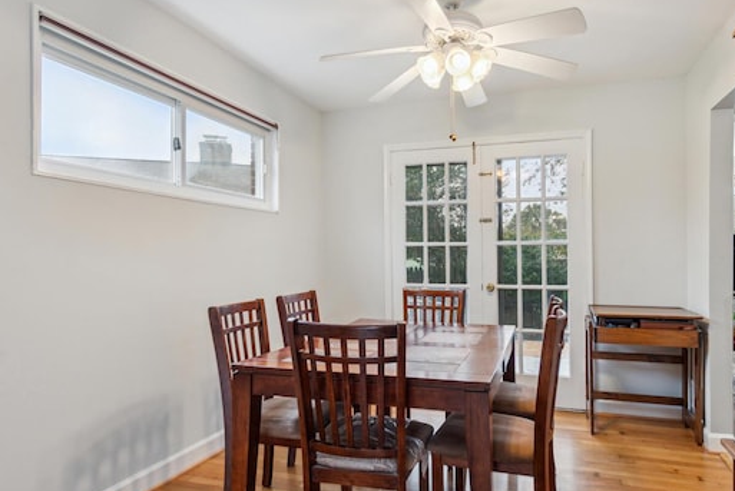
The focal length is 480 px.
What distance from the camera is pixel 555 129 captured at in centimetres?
366

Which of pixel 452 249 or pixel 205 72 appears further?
pixel 452 249

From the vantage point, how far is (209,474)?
9.00 ft

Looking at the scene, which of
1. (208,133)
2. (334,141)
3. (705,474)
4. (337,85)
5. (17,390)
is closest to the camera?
(17,390)

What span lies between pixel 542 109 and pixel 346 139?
1738mm

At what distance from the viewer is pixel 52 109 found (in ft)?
7.19

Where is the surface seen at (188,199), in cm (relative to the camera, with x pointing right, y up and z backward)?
(-103, 27, -284)

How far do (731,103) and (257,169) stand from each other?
124 inches

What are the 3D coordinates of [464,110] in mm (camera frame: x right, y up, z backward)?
(824, 1132, -3930)

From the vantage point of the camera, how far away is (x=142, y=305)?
2.52 m

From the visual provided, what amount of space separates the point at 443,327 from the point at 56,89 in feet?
7.46

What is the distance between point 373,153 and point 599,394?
267 cm

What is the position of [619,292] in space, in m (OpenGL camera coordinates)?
(1.93, -0.36, -3.50)

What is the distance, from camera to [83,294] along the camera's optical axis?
7.31ft

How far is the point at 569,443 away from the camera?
298cm

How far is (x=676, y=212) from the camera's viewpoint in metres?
3.35

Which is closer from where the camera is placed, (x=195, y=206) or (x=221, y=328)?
(x=221, y=328)

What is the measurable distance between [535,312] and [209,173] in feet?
8.66

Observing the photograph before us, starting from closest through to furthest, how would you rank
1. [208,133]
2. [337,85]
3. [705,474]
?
[705,474]
[208,133]
[337,85]

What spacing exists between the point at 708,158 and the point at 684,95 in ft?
2.50

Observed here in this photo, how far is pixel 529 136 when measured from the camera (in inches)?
147

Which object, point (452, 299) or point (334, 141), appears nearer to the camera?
point (452, 299)

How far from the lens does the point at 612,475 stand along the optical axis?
2.51 metres
